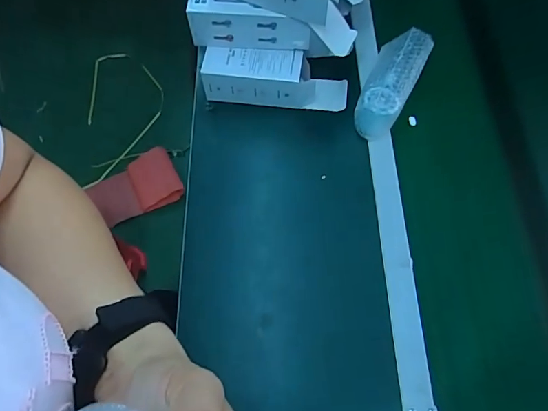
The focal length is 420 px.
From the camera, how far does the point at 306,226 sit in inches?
25.60

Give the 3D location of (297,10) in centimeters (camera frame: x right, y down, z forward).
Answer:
(3.5, -28.6, 61.5)

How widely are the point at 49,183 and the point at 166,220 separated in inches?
44.43

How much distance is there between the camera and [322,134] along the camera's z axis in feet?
2.346

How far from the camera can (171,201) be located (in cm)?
146.0

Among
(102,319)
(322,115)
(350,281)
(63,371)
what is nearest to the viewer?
(63,371)

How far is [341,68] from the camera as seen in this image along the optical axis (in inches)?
31.84

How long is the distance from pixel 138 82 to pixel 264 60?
1341 millimetres

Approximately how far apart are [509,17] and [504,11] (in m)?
0.017

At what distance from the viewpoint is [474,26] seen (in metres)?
0.935

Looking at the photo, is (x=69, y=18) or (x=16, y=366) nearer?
(x=16, y=366)

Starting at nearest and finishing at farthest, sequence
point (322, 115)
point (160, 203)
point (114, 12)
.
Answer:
point (322, 115) < point (160, 203) < point (114, 12)

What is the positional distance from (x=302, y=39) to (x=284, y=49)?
3.8 cm

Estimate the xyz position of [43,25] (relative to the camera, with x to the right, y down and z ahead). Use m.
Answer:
(-1.261, -0.986, 2.290)

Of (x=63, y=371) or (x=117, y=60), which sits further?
(x=117, y=60)

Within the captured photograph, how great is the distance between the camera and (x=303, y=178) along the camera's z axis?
2.280 feet

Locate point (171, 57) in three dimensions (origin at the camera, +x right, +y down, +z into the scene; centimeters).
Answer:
(-56.4, -81.5, 230.9)

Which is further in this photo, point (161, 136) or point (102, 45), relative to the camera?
point (102, 45)

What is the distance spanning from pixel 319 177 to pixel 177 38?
1828 millimetres

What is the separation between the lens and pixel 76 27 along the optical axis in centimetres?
226.3

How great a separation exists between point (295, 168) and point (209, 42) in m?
0.252

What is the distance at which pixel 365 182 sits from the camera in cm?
65.4

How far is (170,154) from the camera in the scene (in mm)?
1541
